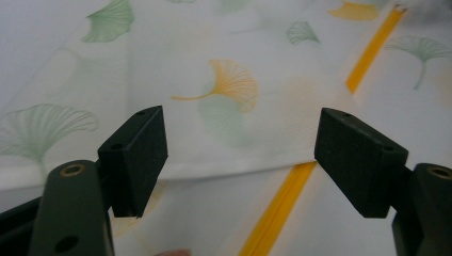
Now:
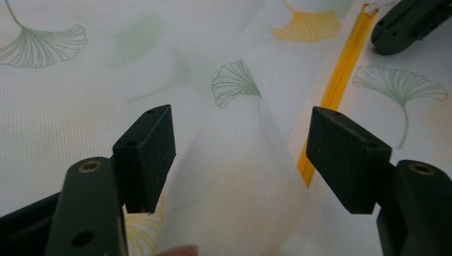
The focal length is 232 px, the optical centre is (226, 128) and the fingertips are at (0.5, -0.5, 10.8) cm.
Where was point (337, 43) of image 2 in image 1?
[375, 23]
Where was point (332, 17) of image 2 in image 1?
[371, 8]
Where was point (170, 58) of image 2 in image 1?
[257, 14]
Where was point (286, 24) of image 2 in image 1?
[338, 8]
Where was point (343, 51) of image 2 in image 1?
[380, 28]
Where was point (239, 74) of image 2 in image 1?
[306, 28]
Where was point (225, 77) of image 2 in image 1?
[297, 28]
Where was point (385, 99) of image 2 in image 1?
[409, 59]
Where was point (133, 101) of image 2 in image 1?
[232, 34]
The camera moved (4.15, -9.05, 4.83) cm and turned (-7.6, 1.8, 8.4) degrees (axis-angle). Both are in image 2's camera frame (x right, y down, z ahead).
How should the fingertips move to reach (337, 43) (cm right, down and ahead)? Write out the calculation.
Same point in image 1: (375, 23)
Lens distortion: small
Corrected for the turn = (375, 23) rotated by (7.6, -1.8, -8.4) degrees = (356, -36)
Disparity in y = -36 - 43 = -79 px
Pixels from centre = -36 - 128 = -164 px
Depth = (focal length · move down - pixels from centre · move ahead) / disparity = (232 · (-9.05) - (-164) · 4.83) / (-79) = (-2099.6 - (-792.12)) / (-79) = -1307.48 / (-79) = 16.6 cm
Right of the camera = (x - centre x) · depth / focal length = (337 - 226) · 16.6 / 232 = 7.9 cm
Down from the camera = (y - centre y) · depth / focal length = (43 - 128) · 16.6 / 232 = -6.1 cm
From the fingertips = (right, down, depth) - fingertips = (7.9, -6.1, 16.6) - (0.5, -0.5, 10.8) = (7.4, -5.6, 5.8) cm
Between the fingers? no
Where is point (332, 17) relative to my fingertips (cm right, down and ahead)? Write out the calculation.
Same point in image 1: (371, 8)
Lens distortion: small
Corrected for the turn = (371, 8) rotated by (7.6, -1.8, -8.4) degrees = (351, -53)
Disparity in y = -53 - 17 = -70 px
Pixels from centre = -53 - 128 = -181 px
Depth = (focal length · move down - pixels from centre · move ahead) / disparity = (232 · (-9.05) - (-181) · 4.83) / (-70) = (-2099.6 - (-874.23)) / (-70) = -1225.37 / (-70) = 17.5 cm
Right of the camera = (x - centre x) · depth / focal length = (332 - 226) · 17.5 / 232 = 8.0 cm
Down from the camera = (y - centre y) · depth / focal length = (17 - 128) · 17.5 / 232 = -8.4 cm
From the fingertips = (right, down, depth) - fingertips = (8.0, -8.4, 17.5) - (0.5, -0.5, 10.8) = (7.5, -7.9, 6.7) cm
Between the fingers? no
